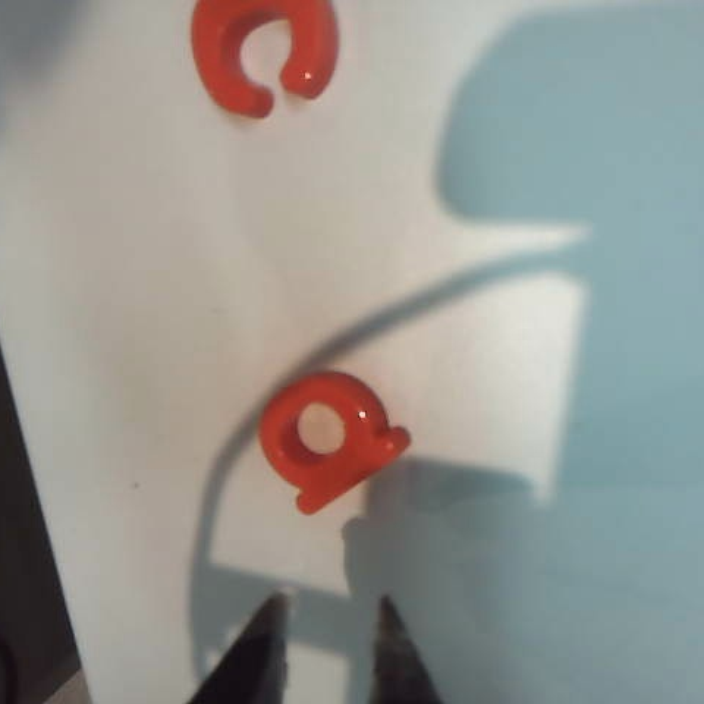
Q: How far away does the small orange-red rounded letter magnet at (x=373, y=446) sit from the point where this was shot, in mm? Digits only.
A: 112
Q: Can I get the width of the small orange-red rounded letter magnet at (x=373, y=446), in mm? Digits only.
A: 23
